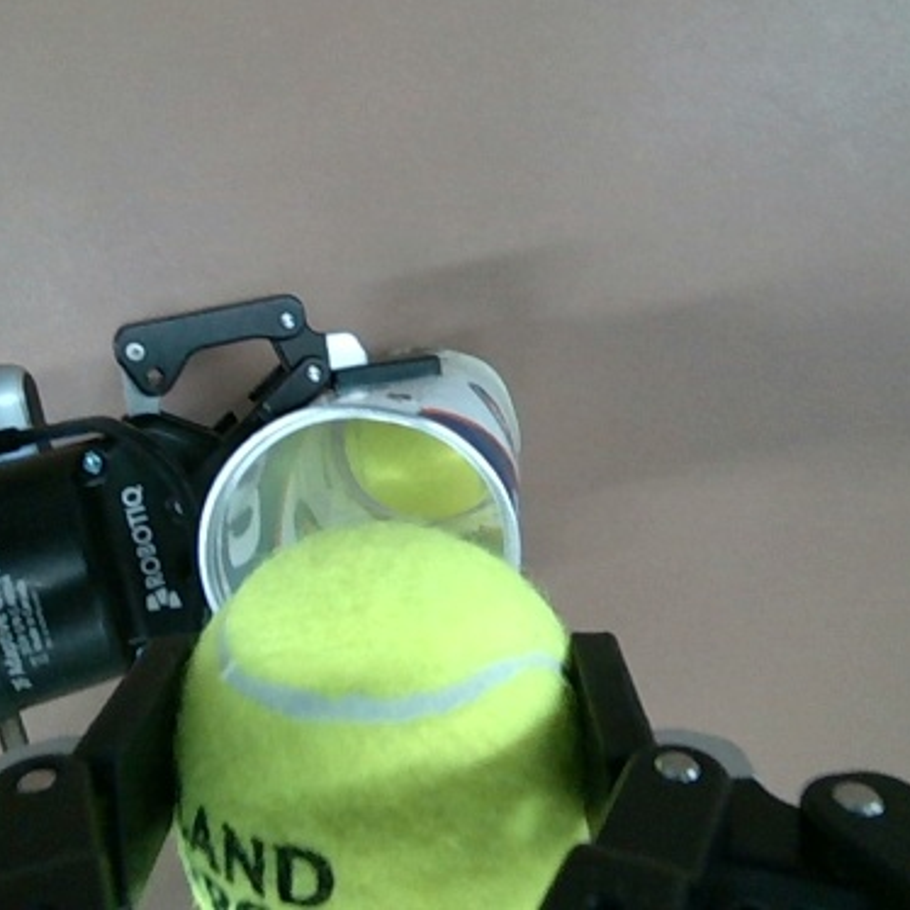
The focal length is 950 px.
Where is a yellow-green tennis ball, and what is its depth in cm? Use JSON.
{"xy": [380, 726], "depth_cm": 12.2}
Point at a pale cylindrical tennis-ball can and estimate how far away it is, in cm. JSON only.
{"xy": [407, 473], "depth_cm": 33.5}
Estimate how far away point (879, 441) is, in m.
0.416
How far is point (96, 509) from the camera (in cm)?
26.9
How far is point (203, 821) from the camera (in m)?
0.126
